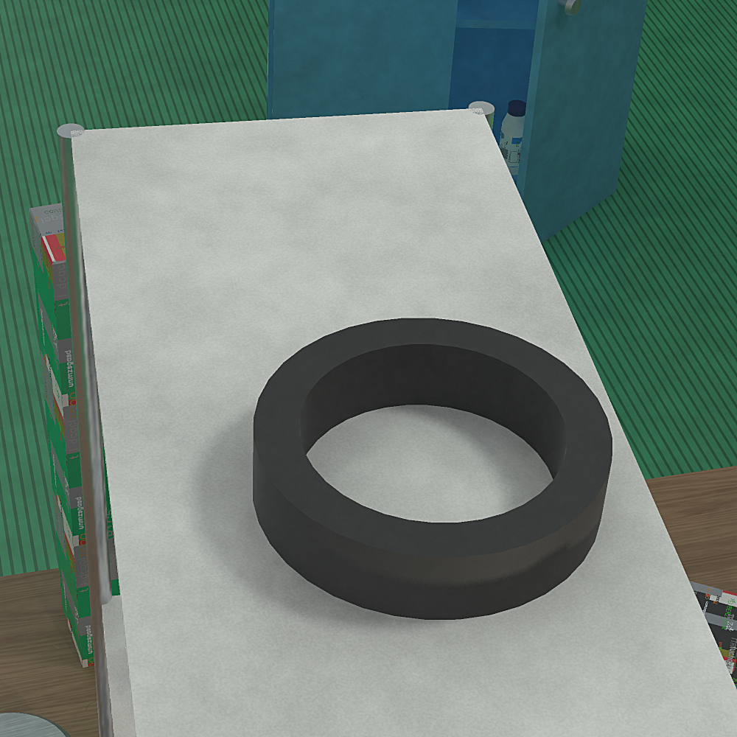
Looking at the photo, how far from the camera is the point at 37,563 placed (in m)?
2.193

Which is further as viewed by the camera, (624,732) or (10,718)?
(10,718)

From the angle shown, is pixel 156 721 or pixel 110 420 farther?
pixel 110 420

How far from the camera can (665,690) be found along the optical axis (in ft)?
1.540

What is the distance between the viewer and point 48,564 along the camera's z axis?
219.2 centimetres

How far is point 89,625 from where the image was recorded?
1098 mm

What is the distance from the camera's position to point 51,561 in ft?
7.205

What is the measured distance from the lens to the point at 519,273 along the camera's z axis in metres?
0.608

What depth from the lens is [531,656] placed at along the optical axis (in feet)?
1.563

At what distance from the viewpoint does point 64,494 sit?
1044 millimetres

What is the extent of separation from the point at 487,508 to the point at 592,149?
2.282 metres

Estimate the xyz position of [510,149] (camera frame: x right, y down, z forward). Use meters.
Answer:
(0.225, -0.348, 2.856)

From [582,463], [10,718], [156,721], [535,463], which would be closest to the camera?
[156,721]

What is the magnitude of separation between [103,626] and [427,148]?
0.284 metres

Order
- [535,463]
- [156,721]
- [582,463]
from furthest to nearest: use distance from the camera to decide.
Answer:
[535,463]
[582,463]
[156,721]

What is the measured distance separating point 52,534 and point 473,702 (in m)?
1.822

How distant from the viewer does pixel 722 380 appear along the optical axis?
253.1 cm

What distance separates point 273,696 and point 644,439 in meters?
2.004

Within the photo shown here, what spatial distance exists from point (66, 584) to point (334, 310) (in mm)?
576

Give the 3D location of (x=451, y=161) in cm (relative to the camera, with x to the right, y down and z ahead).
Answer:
(3.0, -7.6, 65.9)

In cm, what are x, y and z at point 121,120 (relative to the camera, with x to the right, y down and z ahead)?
(-41.0, -41.1, 297.8)

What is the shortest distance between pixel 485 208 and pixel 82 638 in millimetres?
560

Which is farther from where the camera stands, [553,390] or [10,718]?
[10,718]
